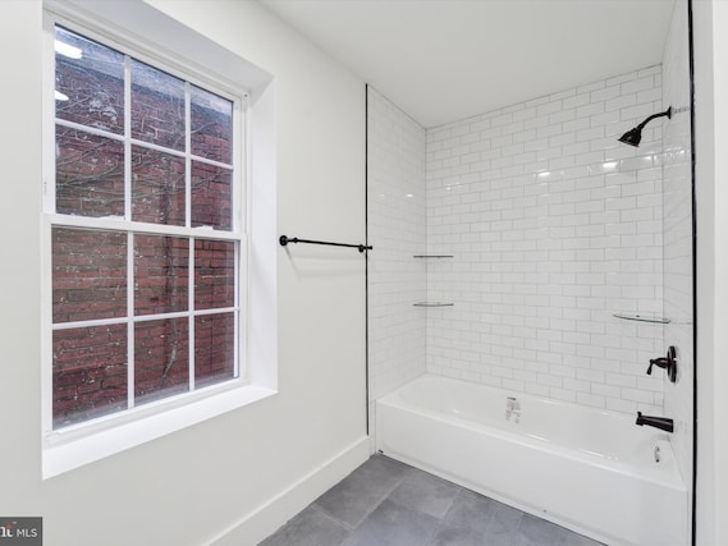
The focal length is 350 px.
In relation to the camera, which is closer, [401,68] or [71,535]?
[71,535]

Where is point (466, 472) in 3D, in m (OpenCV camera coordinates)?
(0.62, 1.21, 2.11)

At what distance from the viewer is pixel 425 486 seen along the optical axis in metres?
2.14

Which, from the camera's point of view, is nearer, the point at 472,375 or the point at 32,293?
the point at 32,293

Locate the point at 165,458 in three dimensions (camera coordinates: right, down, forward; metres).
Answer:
(-0.77, 0.72, 1.35)

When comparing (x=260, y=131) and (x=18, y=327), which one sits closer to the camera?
(x=18, y=327)

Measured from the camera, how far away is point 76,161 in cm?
131

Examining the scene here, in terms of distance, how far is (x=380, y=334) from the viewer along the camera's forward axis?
258 centimetres

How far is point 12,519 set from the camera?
100 cm

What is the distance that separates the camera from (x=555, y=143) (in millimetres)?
2548

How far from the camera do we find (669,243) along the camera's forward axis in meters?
1.95

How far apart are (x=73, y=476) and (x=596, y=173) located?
3.13m

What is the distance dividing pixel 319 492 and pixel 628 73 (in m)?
3.27

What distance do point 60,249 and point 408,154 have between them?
2.41 meters

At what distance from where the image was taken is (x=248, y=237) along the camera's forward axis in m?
1.88

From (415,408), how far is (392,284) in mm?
913

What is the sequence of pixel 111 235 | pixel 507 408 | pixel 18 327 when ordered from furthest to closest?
pixel 507 408, pixel 111 235, pixel 18 327

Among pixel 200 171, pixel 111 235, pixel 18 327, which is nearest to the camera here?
pixel 18 327

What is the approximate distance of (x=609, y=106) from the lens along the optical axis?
2.35 meters

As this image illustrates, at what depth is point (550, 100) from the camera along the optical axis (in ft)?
8.42

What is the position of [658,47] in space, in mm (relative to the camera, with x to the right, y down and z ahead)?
(1703, -1303, 2022)

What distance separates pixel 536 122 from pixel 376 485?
2.76m

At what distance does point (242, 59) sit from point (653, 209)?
8.30 feet
